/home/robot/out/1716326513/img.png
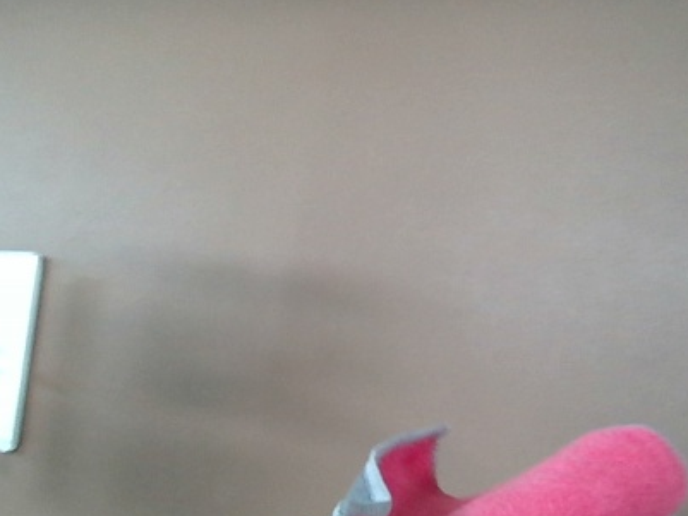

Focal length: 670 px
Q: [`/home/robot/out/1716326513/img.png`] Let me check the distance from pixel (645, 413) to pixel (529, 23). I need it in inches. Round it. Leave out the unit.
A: 13
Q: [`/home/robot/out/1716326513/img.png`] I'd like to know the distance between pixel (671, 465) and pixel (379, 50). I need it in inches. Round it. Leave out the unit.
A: 21
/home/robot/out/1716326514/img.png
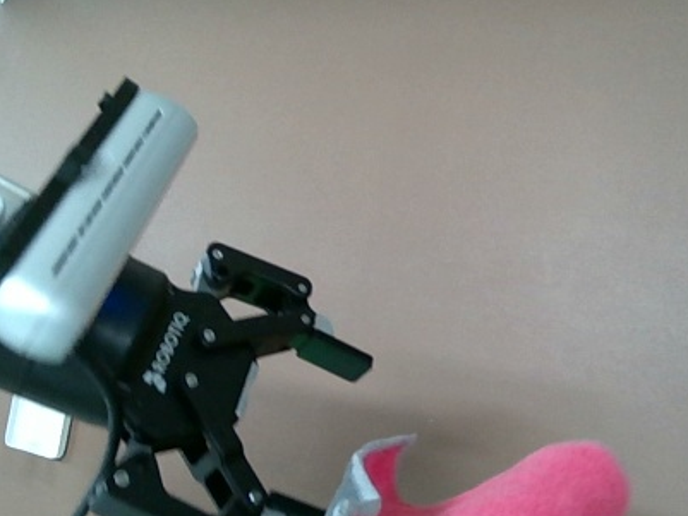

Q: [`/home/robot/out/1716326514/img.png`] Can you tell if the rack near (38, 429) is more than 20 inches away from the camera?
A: yep
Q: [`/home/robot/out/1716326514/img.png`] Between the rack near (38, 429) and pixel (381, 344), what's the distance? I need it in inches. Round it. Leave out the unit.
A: 18
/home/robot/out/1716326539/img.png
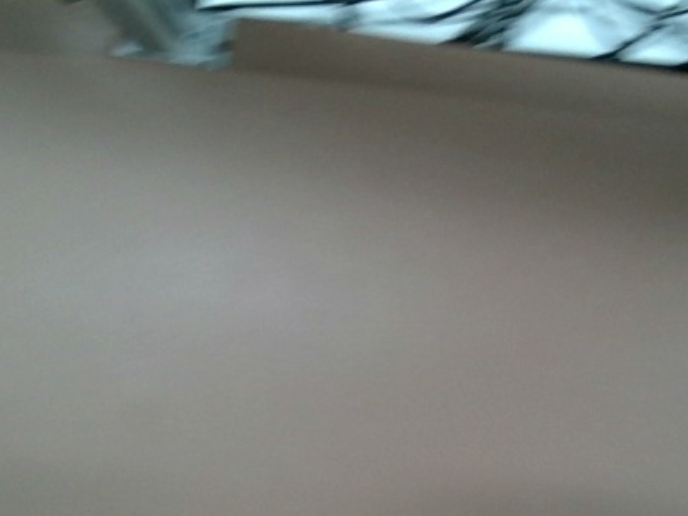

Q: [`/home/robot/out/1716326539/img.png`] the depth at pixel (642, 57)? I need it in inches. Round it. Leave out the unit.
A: 20
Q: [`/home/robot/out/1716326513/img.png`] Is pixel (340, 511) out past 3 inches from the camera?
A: yep
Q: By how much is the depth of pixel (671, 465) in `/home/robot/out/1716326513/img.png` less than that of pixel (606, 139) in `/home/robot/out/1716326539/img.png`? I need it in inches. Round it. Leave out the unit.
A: 12
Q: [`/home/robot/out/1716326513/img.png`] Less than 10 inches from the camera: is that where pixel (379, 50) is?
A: nope
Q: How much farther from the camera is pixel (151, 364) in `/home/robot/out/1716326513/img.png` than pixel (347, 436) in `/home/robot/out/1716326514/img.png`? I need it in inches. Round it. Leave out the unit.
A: 6
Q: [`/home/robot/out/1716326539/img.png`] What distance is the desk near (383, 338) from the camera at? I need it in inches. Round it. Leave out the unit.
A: 19
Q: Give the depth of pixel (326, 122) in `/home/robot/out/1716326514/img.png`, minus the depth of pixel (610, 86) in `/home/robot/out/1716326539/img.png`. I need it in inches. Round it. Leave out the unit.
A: 7
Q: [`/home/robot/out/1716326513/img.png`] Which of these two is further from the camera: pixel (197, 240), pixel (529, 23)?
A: pixel (197, 240)
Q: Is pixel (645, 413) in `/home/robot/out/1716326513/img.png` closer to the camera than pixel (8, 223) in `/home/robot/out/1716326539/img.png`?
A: yep
